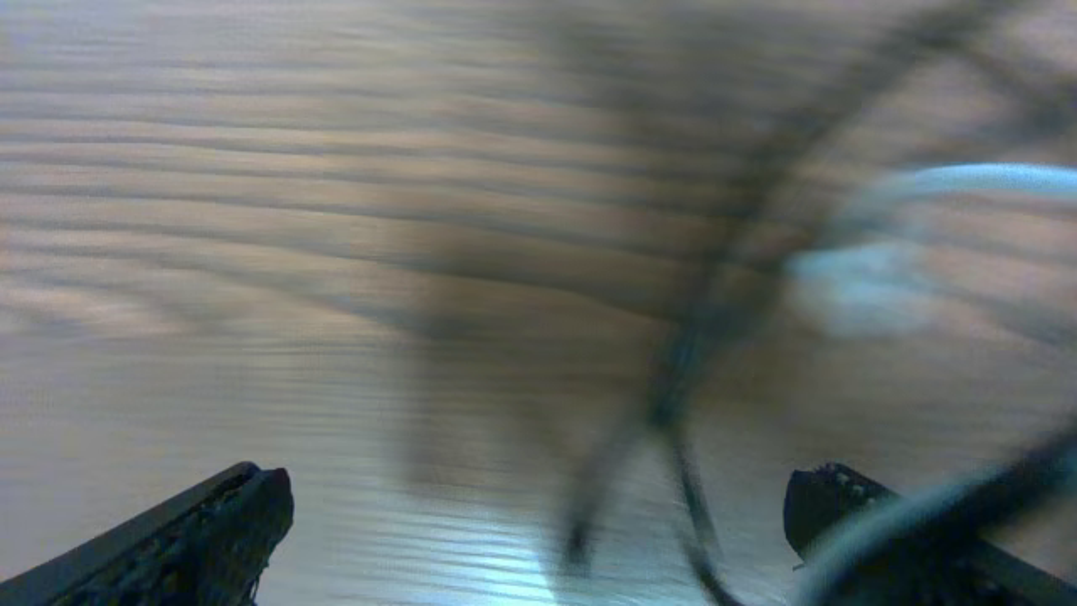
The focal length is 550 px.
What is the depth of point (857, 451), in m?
0.150
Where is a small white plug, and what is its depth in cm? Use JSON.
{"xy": [859, 283], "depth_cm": 15.7}
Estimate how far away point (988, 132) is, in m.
0.161
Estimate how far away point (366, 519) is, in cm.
15.9
